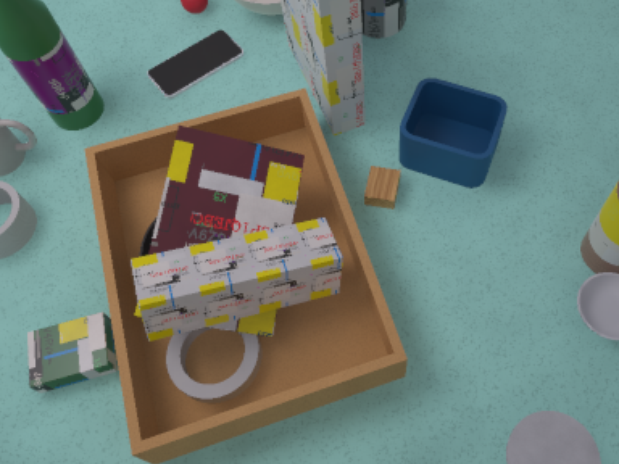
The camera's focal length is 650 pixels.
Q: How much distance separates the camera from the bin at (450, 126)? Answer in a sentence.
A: The bin at (450, 126) has a depth from the camera of 92.0 cm.
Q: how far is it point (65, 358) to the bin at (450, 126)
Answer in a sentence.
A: The distance of point (65, 358) from the bin at (450, 126) is about 58.7 cm.
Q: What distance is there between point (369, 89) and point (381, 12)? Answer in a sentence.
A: A straight line from point (369, 89) to point (381, 12) would be 11.7 cm long.
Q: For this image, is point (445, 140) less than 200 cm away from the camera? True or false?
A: true
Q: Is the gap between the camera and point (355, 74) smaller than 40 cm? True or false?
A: false
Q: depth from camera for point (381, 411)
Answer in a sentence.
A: Looking through the camera, point (381, 411) is about 75.4 cm away.
